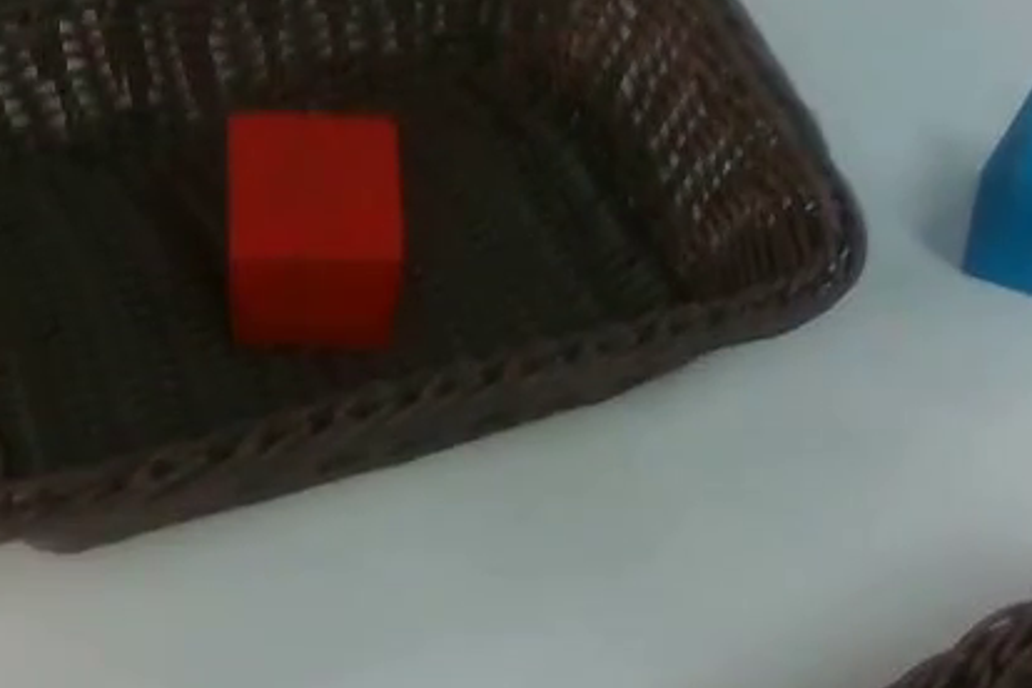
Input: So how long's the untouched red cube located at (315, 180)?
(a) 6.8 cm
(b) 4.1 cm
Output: (a) 6.8 cm
